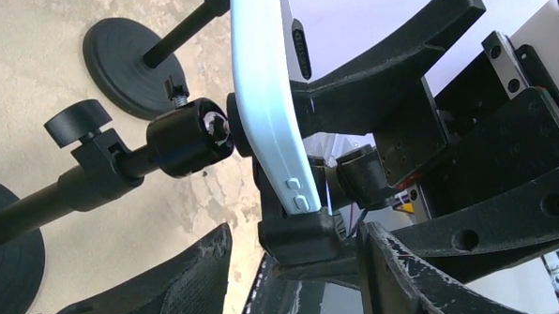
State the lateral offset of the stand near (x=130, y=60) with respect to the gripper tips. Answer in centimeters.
18 to the left
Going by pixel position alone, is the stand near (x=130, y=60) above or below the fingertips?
above
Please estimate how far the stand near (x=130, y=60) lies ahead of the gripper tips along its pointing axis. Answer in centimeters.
26
